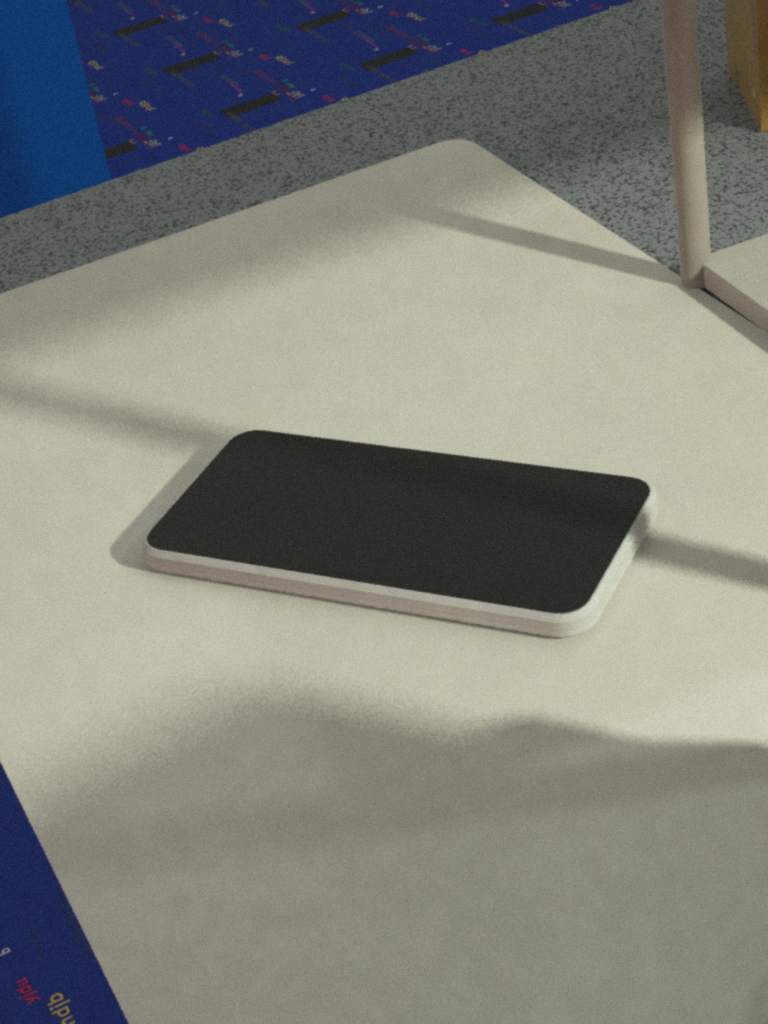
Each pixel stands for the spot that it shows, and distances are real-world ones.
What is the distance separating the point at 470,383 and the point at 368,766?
0.617 ft

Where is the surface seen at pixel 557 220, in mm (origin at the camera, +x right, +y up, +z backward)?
(67, 112, -729)

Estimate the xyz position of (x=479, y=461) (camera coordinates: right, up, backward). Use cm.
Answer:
(2.9, 1.6, -58.4)

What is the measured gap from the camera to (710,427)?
59.5 cm

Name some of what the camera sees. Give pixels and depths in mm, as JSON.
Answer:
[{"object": "phone", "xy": [408, 530], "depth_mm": 560}]

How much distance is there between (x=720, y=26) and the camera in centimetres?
87.0

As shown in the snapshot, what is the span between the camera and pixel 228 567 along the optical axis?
56.0 centimetres

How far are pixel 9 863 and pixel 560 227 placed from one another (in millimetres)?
880

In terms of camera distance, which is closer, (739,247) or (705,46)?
(739,247)

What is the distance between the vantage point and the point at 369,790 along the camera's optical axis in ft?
1.583

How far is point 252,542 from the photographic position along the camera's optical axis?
567mm

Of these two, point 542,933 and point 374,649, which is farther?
point 374,649

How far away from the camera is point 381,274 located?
0.715 metres

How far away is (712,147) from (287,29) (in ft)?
7.108

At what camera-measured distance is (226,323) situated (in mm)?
701

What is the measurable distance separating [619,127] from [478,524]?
0.980ft

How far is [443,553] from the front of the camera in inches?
21.56

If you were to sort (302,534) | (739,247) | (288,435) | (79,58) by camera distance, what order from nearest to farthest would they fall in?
(302,534) < (288,435) < (739,247) < (79,58)
